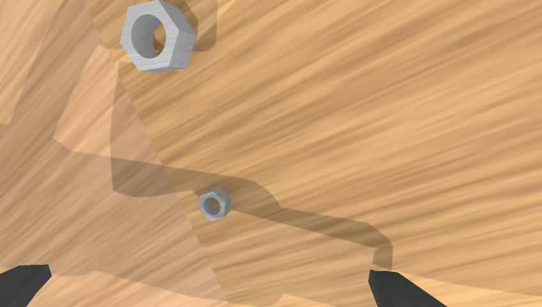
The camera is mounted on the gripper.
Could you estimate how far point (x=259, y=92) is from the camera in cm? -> 9.8
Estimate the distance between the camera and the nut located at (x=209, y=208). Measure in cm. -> 11.0
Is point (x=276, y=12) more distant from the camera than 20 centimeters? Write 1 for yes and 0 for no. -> 0
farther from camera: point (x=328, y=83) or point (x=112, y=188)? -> point (x=112, y=188)
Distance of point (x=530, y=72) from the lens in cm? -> 7.6
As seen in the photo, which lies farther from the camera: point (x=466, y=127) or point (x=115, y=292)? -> point (x=115, y=292)
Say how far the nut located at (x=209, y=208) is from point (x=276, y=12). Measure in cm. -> 6.8
